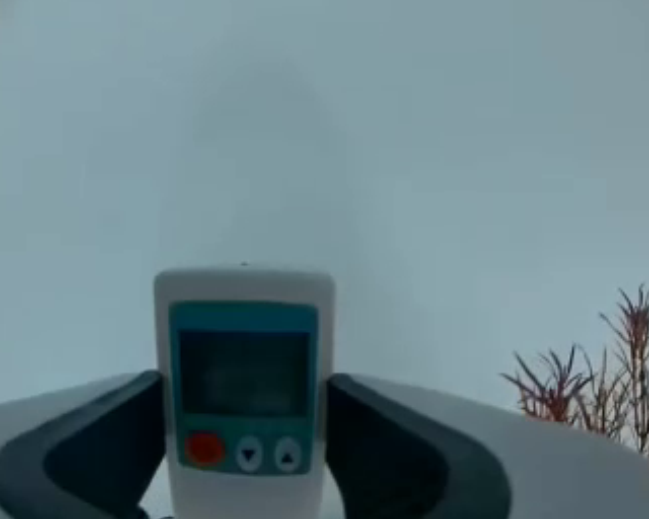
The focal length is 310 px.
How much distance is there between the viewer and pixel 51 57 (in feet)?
1.474

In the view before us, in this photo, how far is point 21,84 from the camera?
17.83 inches

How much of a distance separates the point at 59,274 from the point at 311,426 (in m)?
0.541

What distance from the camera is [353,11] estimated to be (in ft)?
1.312

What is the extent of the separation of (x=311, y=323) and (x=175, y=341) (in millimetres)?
42

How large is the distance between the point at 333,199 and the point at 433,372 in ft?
0.769

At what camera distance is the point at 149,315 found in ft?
1.272

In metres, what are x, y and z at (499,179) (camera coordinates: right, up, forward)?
(0.222, 0.093, 0.367)

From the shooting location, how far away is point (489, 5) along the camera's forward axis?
15.13 inches

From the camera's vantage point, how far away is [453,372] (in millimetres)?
354

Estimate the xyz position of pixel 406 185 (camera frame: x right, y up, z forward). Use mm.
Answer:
(103, 88, 376)

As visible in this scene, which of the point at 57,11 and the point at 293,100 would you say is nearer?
the point at 293,100

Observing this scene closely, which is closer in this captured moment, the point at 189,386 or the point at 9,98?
the point at 189,386

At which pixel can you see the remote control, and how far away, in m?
[244,363], 0.085 m

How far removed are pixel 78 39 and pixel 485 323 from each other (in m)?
0.940

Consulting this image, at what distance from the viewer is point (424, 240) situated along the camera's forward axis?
14.52 inches

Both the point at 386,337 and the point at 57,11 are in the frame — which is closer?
the point at 386,337

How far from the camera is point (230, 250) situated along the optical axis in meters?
0.386
